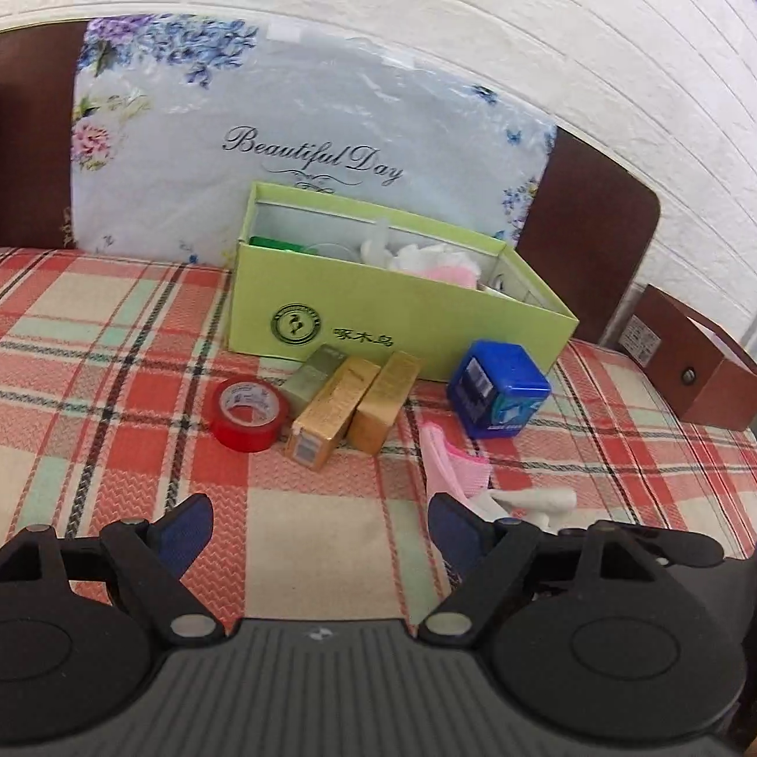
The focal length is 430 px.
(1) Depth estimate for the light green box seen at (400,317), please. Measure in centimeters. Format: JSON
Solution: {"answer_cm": 29.8}
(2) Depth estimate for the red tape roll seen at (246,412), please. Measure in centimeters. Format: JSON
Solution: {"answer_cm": 25.7}
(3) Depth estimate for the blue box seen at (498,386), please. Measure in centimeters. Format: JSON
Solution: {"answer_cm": 27.6}
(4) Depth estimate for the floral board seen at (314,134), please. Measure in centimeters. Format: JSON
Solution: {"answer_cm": 34.5}
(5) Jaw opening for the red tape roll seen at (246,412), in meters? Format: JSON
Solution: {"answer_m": 0.044}
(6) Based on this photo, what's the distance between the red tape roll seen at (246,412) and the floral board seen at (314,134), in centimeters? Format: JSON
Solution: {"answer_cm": 26.7}
